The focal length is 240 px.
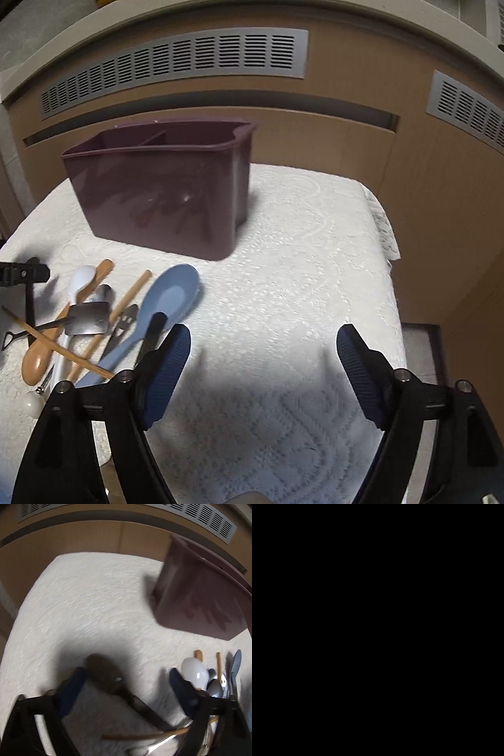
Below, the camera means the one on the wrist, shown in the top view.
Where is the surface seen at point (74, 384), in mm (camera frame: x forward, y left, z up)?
(114, 128, -91)

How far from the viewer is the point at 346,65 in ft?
0.758

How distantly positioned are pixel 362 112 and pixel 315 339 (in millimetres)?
317

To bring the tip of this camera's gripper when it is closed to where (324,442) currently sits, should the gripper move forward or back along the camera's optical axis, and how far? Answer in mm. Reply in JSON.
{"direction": "back", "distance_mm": 28}

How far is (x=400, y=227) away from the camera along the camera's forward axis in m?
0.389

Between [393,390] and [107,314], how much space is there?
0.181 m

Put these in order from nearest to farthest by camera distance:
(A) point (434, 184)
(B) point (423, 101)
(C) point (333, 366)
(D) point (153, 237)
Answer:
1. (C) point (333, 366)
2. (D) point (153, 237)
3. (B) point (423, 101)
4. (A) point (434, 184)

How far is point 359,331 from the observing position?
0.154 m

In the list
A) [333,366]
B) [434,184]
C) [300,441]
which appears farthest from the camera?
[434,184]

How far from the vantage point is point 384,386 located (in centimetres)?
6.1

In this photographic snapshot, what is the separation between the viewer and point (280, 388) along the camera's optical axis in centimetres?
12.7

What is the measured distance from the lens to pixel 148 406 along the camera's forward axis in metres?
0.063

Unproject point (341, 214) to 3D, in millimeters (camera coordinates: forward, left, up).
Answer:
(258, -102, 43)

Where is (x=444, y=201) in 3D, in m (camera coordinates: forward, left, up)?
(0.327, -0.351, 0.098)

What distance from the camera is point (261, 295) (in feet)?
0.583

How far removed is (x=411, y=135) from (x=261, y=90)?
234 millimetres

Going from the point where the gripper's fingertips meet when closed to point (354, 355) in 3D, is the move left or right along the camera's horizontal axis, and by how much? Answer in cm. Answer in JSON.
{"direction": "right", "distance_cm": 3.4}

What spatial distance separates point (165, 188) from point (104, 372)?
0.435 feet

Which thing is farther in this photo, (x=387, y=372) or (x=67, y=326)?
(x=67, y=326)

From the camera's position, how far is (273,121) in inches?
12.29

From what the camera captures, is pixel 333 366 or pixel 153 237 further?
pixel 153 237

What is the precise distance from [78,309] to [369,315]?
0.759 ft

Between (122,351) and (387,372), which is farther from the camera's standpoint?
(122,351)

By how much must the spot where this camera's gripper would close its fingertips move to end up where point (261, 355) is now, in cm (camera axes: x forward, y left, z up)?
(1.6, 0.1, -2.4)

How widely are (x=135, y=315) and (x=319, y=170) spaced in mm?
323

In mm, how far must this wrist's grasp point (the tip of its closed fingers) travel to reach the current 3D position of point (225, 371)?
40

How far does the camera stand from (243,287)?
18.3 cm
